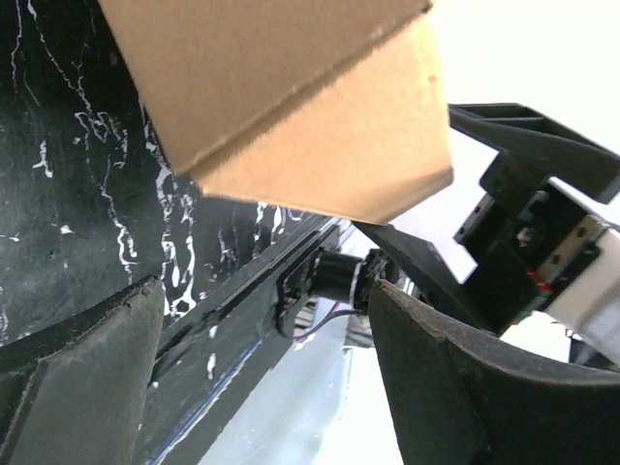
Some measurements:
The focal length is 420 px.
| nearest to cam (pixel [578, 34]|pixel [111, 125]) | pixel [111, 125] |
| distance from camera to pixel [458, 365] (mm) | 81 |
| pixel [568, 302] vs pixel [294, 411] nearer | pixel [568, 302] |
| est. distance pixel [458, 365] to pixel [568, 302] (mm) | 201 |
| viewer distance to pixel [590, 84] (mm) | 626 |
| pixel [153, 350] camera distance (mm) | 131 |
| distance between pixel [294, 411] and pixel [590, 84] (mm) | 632 |
